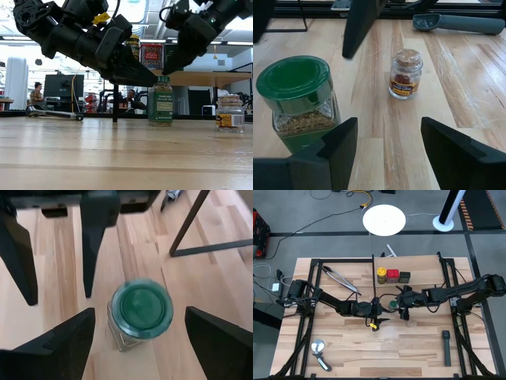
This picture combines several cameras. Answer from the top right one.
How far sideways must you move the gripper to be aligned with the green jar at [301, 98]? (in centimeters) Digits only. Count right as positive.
-5.2
